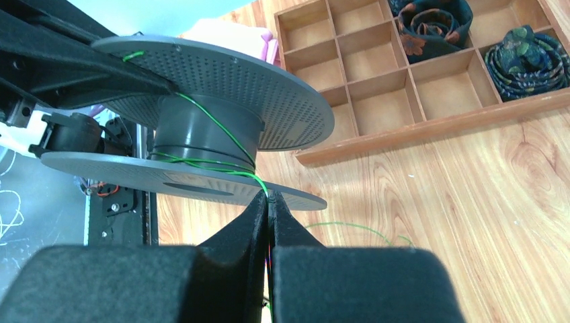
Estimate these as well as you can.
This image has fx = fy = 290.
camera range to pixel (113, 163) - 0.15 meters
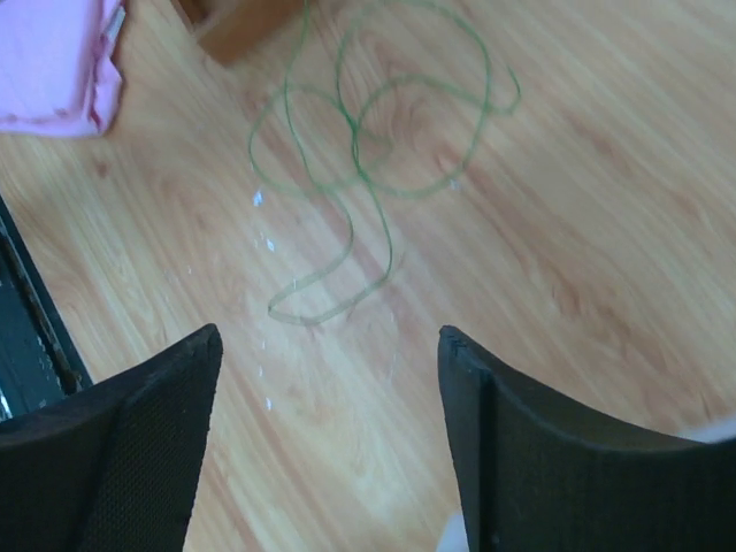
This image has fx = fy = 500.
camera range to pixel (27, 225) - 0.48 meters
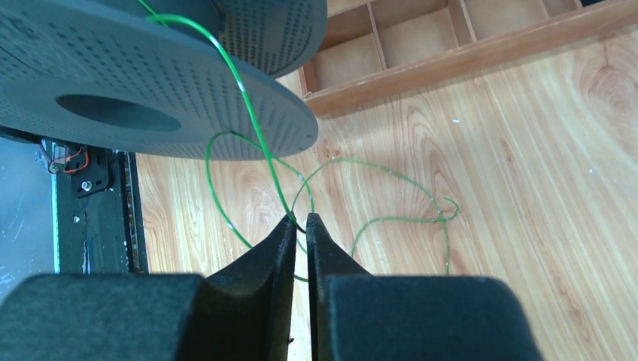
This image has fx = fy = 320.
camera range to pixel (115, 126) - 0.18 meters
